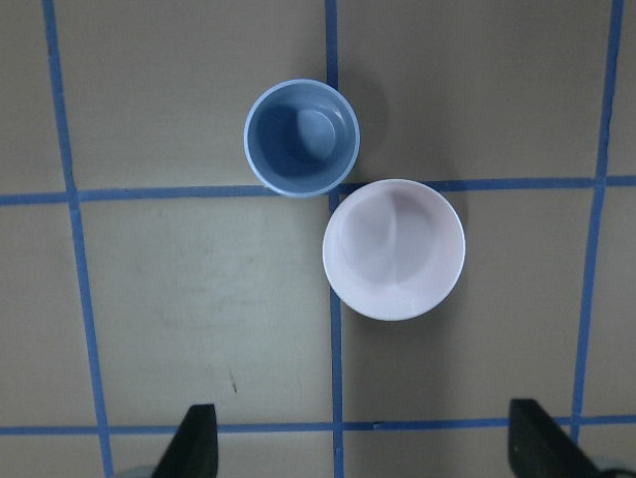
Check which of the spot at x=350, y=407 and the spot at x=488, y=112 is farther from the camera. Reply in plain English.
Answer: That's the spot at x=350, y=407.
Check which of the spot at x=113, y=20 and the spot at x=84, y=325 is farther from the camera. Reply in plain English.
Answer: That's the spot at x=84, y=325.
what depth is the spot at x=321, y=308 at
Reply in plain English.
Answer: The depth is 46 centimetres.
